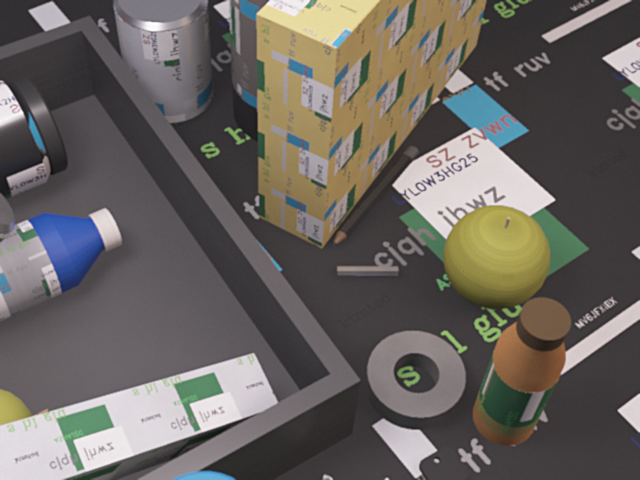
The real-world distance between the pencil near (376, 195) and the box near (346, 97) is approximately 15 centimetres.
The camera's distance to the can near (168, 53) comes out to 76 centimetres.
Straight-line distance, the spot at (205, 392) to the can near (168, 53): 30 centimetres.
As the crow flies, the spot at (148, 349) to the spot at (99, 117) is 24 centimetres.
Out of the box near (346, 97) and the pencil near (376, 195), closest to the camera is the box.
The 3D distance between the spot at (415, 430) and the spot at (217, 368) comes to 15 centimetres.
